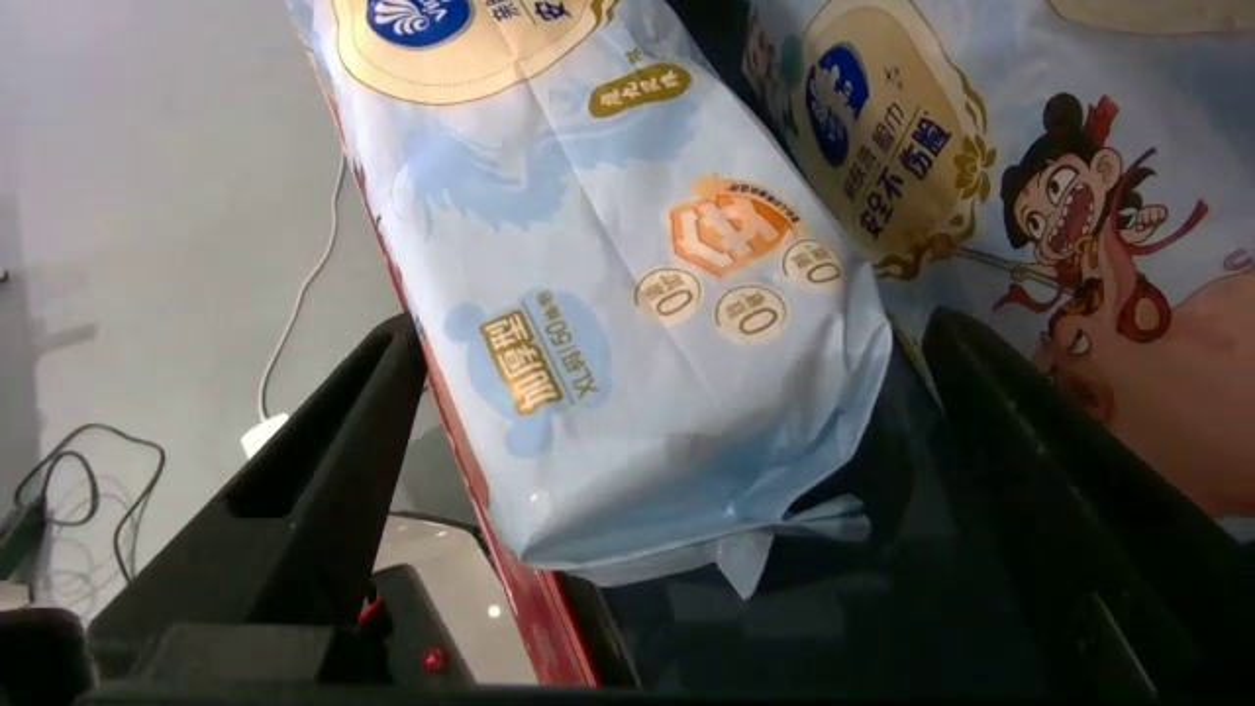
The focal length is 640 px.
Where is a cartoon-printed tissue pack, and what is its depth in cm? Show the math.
Position in the image: (638, 283)
Edges: (423, 334), (807, 184)
Apparent span = sqrt((807 - 423)^2 + (334 - 184)^2) = 412 px
True span: about 7.1 cm
Distance = focal length * true span / apparent span = 640 * 7.1 / 412 = 11.0 cm
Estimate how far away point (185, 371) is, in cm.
125.2
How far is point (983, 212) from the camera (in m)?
0.15
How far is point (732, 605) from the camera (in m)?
0.18
